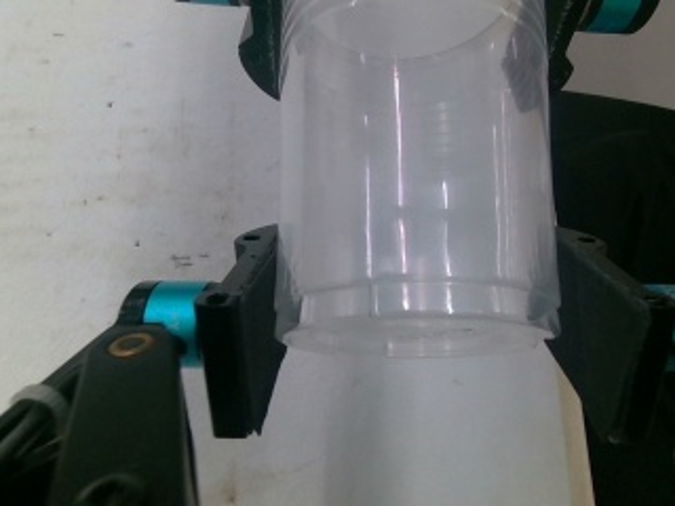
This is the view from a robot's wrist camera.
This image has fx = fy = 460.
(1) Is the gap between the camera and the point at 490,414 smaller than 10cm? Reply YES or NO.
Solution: NO
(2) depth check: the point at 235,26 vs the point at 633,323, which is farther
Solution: the point at 235,26
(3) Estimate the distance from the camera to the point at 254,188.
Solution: 21.3cm
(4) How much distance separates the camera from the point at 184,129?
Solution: 21.9cm
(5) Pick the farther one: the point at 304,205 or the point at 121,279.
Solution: the point at 121,279
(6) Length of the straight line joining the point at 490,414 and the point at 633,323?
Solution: 13.5cm
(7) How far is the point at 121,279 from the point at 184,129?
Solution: 7.4cm
